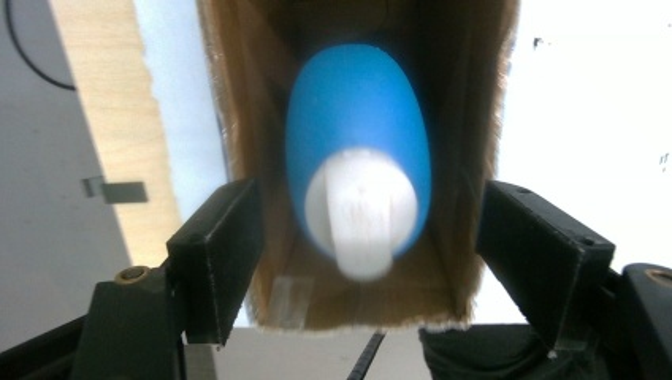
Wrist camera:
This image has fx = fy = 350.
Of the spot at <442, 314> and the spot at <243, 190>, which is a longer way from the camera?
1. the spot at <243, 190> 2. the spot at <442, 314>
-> 2
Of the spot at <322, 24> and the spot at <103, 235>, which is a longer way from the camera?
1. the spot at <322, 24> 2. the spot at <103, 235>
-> 2
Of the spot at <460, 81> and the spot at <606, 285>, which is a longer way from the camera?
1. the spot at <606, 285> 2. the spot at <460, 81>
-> 2
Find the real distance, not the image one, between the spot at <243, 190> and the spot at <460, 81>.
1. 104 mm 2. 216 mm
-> 1
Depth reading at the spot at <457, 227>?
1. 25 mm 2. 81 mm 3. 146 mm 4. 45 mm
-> 3
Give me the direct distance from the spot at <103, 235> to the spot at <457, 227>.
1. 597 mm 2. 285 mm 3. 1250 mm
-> 3
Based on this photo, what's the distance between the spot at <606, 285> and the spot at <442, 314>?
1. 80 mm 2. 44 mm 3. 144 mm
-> 1
